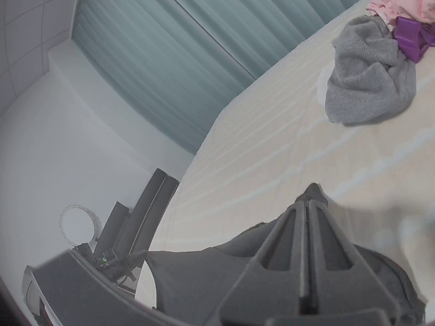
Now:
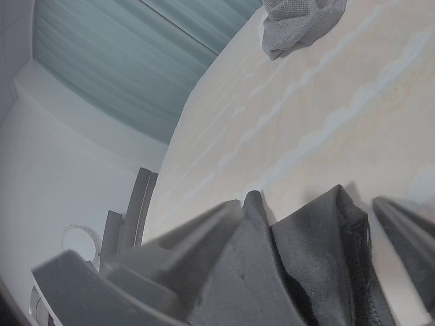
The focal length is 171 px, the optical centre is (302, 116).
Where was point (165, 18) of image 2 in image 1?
[209, 34]
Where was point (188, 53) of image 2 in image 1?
[226, 71]
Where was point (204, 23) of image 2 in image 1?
[246, 46]
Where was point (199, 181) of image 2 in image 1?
[239, 227]
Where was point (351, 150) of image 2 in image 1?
[422, 256]
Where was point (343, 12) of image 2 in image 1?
[414, 94]
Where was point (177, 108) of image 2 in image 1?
[205, 120]
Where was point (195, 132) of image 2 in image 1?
[231, 165]
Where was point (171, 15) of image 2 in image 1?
[215, 32]
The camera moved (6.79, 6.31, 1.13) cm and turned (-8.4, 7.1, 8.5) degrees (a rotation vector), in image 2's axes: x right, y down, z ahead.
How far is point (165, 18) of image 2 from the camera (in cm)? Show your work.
Same point in image 1: (209, 34)
Lens distortion: too large to triangulate
Estimated depth: about 105.2 cm
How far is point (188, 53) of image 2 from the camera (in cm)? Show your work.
Same point in image 1: (226, 71)
Lens distortion: too large to triangulate
Estimated depth: about 130.6 cm
